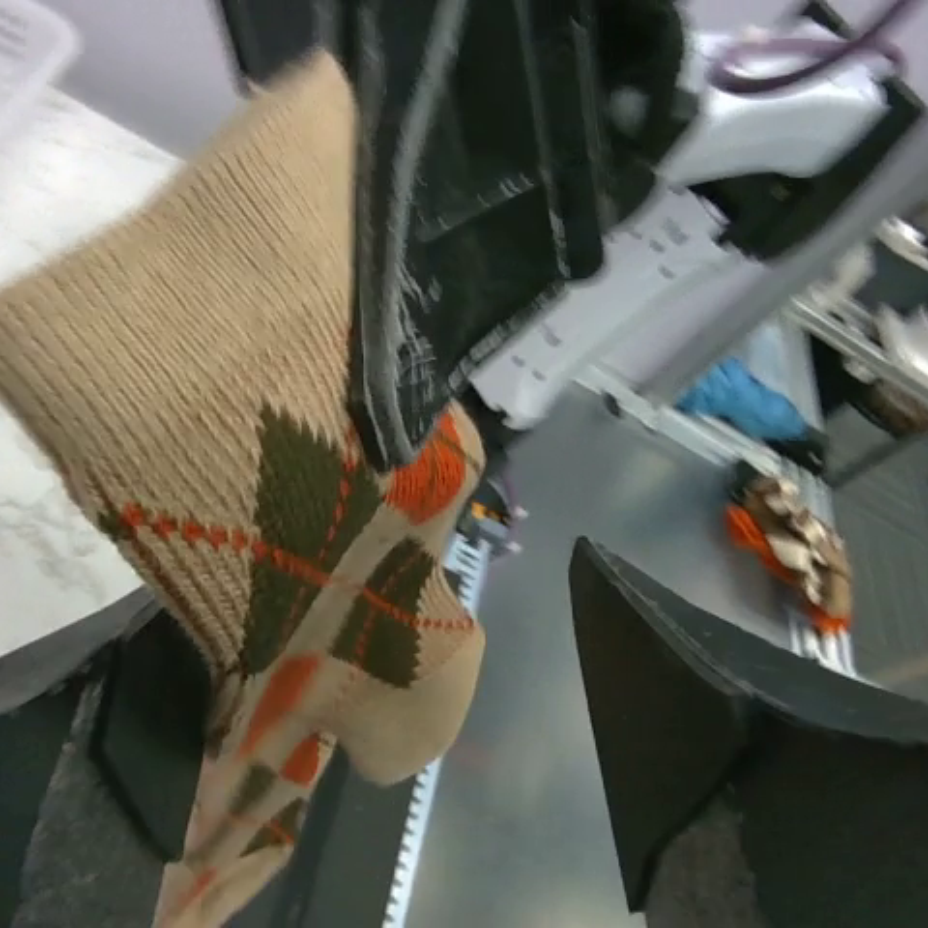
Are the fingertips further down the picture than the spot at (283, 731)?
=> No.
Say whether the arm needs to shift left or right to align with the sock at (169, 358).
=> Left.
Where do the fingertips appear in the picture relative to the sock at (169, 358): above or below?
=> Below.
